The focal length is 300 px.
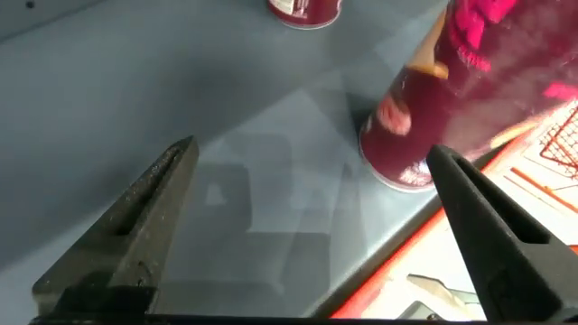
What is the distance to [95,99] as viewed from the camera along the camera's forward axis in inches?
7.99

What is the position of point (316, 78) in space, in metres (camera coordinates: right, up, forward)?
(0.020, 0.068, 0.226)

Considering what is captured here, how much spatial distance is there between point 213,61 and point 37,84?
123mm

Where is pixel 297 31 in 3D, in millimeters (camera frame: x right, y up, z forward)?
(6, 113, 243)

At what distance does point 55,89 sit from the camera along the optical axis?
0.202 metres

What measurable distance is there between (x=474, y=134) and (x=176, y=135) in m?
0.173

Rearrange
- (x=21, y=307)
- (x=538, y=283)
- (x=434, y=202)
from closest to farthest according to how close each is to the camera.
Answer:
(x=538, y=283) → (x=21, y=307) → (x=434, y=202)

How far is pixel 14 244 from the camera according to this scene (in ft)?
0.541

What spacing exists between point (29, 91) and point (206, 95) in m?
0.121

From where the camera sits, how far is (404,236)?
187 millimetres

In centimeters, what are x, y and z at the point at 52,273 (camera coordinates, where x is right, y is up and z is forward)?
(-5.4, -2.4, 6.5)

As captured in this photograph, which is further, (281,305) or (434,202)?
(434,202)

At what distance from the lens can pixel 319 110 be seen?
216 millimetres

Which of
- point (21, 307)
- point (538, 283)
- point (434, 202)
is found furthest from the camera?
point (434, 202)

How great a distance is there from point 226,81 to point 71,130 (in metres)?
0.109

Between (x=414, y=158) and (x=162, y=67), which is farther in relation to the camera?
(x=162, y=67)

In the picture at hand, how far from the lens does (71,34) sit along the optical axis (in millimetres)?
218

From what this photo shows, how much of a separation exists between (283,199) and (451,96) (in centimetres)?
11.0

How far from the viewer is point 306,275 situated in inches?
6.69

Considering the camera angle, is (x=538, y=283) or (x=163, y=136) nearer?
(x=538, y=283)

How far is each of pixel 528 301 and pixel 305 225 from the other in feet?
0.398

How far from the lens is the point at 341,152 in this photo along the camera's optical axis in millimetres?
205

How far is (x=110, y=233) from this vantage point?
76 millimetres
